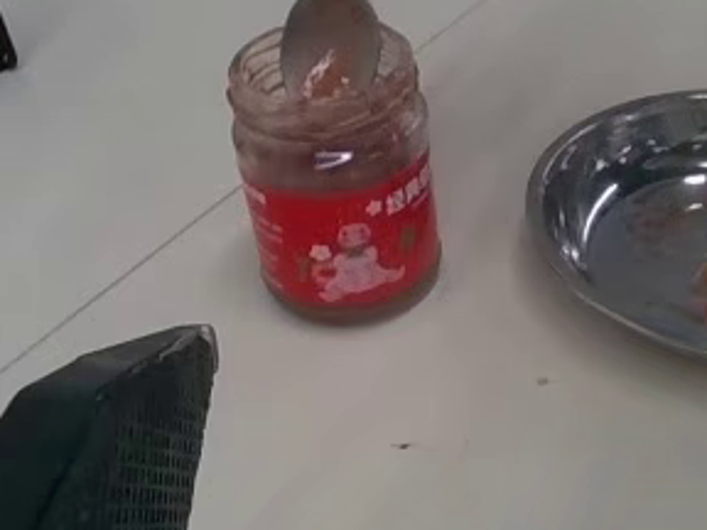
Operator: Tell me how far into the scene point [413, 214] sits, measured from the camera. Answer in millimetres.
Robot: 292 millimetres
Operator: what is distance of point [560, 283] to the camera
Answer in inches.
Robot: 12.2 inches
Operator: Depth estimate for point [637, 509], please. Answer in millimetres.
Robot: 240 millimetres
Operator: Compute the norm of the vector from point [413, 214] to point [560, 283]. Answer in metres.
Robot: 0.057 metres
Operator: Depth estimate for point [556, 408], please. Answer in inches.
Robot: 10.7 inches
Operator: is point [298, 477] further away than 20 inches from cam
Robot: no
